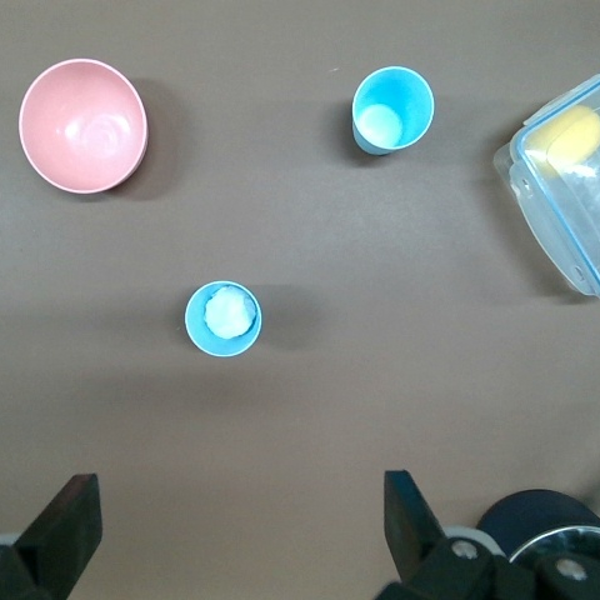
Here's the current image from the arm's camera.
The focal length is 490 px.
Is it true that the pink bowl at (x=81, y=113) is anywhere but the right half of the image?
Answer: yes
If the image were cropped to keep only x >= width / 2, would the gripped blue cup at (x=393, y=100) be cut out?
Answer: no
